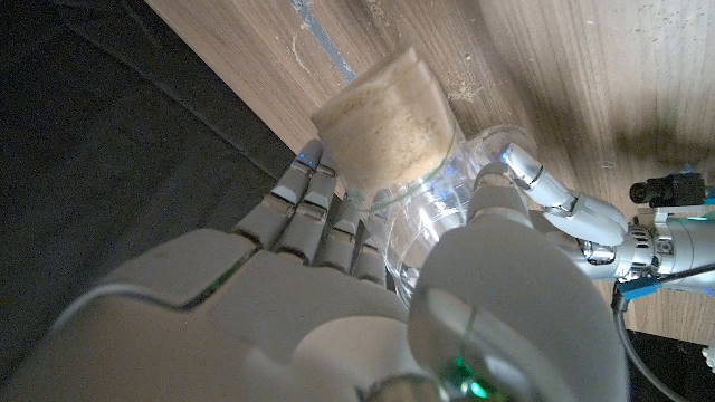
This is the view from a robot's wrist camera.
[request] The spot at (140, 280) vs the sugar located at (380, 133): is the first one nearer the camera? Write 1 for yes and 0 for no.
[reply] 1
